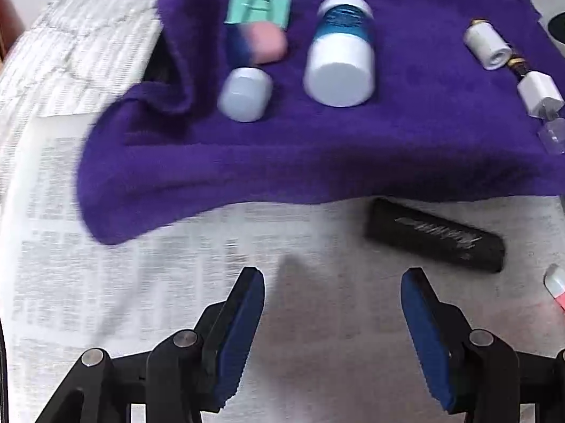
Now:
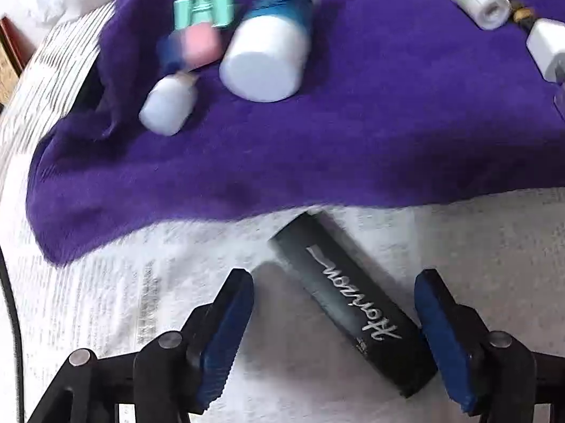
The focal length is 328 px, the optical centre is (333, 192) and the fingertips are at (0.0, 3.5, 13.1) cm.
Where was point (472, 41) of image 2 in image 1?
[478, 78]
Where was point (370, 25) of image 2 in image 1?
[403, 53]
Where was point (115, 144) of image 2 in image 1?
[180, 122]
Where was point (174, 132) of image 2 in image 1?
[252, 119]
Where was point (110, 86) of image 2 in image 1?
[182, 63]
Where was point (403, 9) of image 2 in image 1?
[429, 44]
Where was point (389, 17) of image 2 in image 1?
[417, 48]
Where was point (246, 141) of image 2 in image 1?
[326, 137]
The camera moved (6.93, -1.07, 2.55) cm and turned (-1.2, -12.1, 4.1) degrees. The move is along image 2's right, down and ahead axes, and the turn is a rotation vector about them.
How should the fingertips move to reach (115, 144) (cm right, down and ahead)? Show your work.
In image 1: (180, 122)
Lens distortion: too large to triangulate
Depth by eye ≈ 14.6 cm
Right of the camera ≈ -11.6 cm
Down from the camera ≈ -2.6 cm
Offset = (right, down, depth) - fingertips = (-11.6, -2.6, 14.6) - (0.0, 3.5, 13.1) = (-11.6, -6.1, 1.5) cm
Would the fingertips close on that exact spot? no
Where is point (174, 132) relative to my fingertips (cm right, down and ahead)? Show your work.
In image 1: (252, 119)
Lens distortion: too large to triangulate
Depth by eye ≈ 15.0 cm
Right of the camera ≈ -8.0 cm
Down from the camera ≈ -3.0 cm
Offset = (right, down, depth) - fingertips = (-8.0, -3.0, 15.0) - (0.0, 3.5, 13.1) = (-8.0, -6.5, 1.9) cm
Would the fingertips close on that exact spot? no
